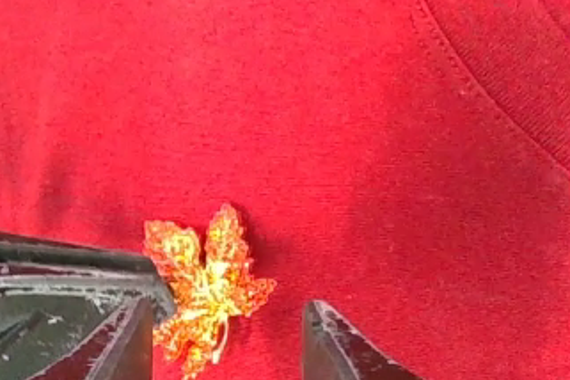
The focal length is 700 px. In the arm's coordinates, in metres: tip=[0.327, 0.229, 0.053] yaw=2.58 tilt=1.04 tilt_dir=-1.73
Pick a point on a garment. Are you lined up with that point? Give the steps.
Garment: pixel (469, 52)
Going straight down, the gripper lands at: (297, 308)
Offset right in the picture: about 0.045 m
Offset up in the picture: about 0.057 m
Picture right, in the arm's axes = (cos(yaw), sin(yaw)) = (cos(2.58), sin(2.58)) = (-0.846, 0.533)
Picture up, in the arm's axes = (-sin(yaw), cos(yaw)) = (-0.533, -0.846)
Move = offset right * picture right + offset up * picture up = 0.045 * (-0.846, 0.533) + 0.057 * (-0.533, -0.846) = (-0.068, -0.024) m
Target = tip + move = (0.327, 0.229) + (-0.068, -0.024) = (0.259, 0.205) m
Distance to move = sqrt((-0.068)^2 + (-0.024)^2) = 0.072 m
Lined up (within 0.02 m)? 0.072 >= 0.02, so no
